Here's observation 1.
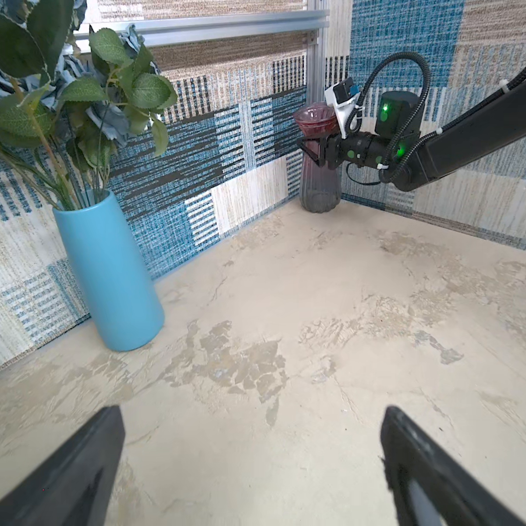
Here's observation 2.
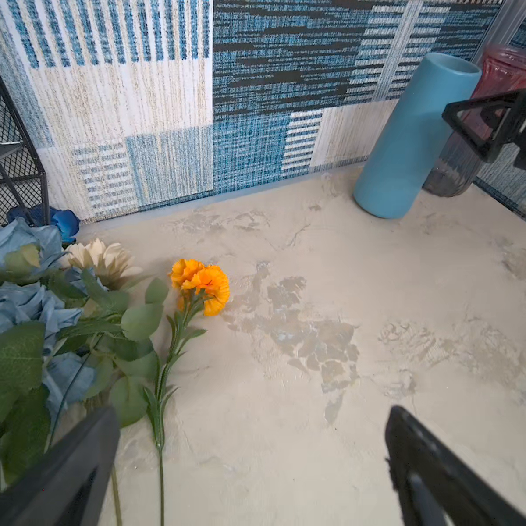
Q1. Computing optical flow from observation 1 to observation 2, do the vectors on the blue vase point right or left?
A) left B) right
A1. B)

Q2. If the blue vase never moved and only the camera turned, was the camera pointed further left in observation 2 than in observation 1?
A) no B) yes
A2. B)

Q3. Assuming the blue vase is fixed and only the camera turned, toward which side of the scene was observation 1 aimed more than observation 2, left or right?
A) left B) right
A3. B)

